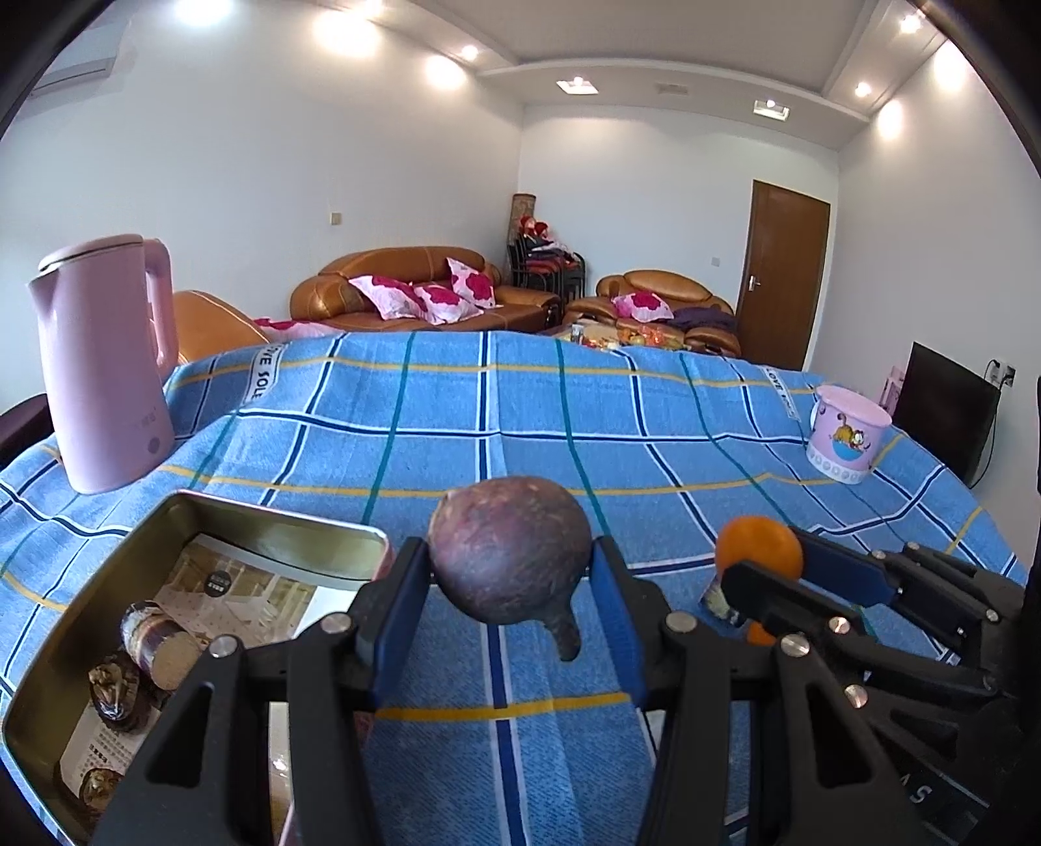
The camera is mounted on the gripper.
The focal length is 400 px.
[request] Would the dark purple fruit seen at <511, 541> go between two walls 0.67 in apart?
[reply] No
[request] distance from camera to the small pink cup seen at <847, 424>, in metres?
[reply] 0.303
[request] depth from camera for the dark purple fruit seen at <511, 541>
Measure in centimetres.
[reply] 10.0
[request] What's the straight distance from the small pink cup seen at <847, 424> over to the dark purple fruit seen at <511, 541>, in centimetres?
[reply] 41.0
